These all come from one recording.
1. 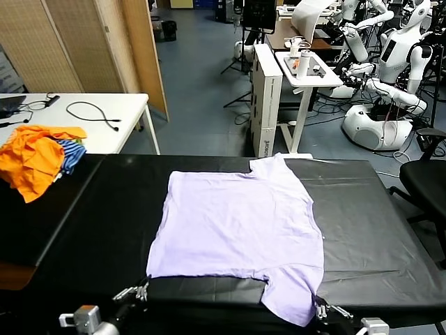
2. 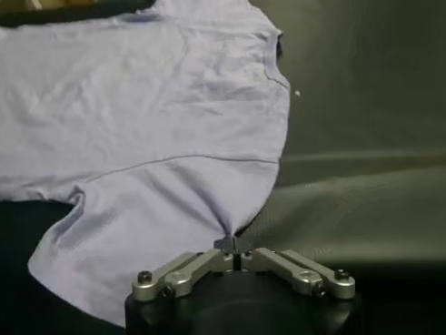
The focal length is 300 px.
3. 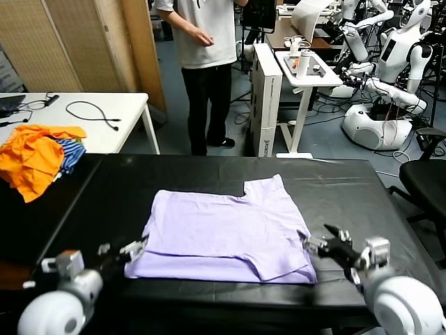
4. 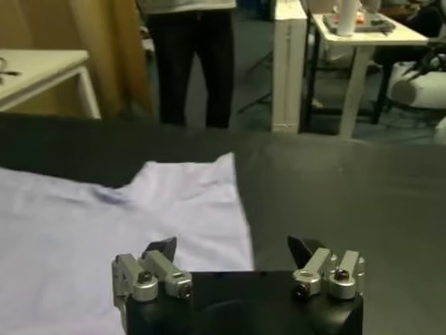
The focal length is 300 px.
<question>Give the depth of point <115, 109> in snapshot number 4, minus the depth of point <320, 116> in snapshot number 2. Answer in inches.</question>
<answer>80.0 inches</answer>
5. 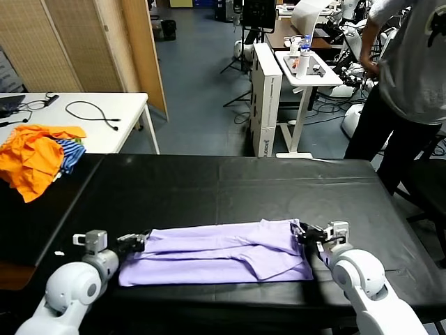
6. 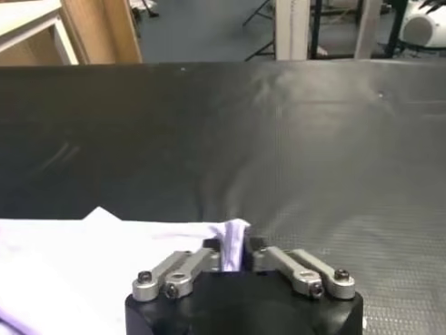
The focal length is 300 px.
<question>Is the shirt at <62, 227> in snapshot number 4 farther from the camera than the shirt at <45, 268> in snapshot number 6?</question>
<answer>Yes</answer>
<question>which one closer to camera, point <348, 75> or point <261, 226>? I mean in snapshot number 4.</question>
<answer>Point <261, 226></answer>
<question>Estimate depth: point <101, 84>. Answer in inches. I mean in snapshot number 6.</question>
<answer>About 18.4 inches</answer>
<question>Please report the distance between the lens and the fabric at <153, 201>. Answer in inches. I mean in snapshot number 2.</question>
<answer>About 10.8 inches</answer>
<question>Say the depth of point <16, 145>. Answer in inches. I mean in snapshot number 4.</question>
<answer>About 23.1 inches</answer>
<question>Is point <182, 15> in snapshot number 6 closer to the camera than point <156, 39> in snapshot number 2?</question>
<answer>No</answer>
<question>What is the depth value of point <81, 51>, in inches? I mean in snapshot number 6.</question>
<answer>About 73.7 inches</answer>
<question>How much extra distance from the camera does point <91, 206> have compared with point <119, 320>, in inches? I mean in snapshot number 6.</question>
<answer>About 2.2 inches</answer>
